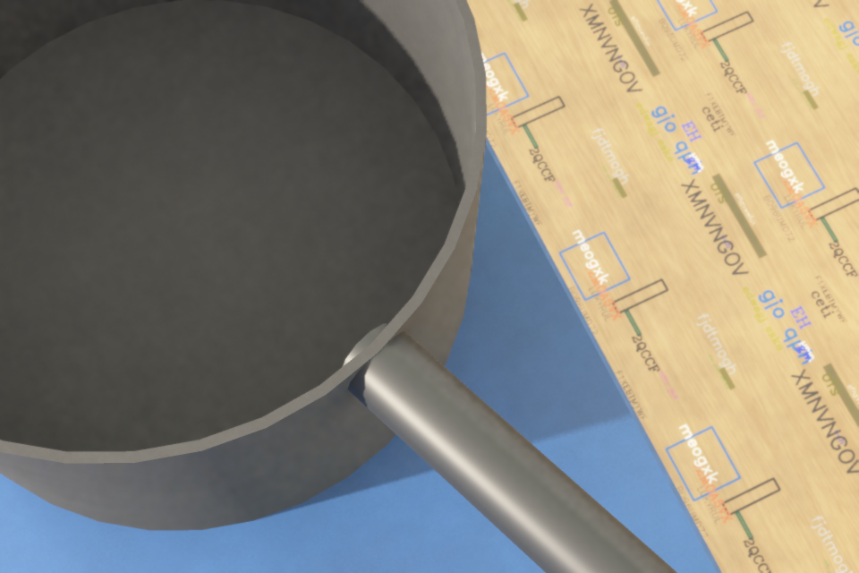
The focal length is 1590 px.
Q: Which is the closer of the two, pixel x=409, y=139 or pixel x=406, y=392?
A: Pixel x=406, y=392, by the look of it.
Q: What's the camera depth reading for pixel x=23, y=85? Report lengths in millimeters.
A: Maybe 560 mm.
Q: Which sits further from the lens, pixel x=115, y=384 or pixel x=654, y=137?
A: Farther: pixel x=654, y=137
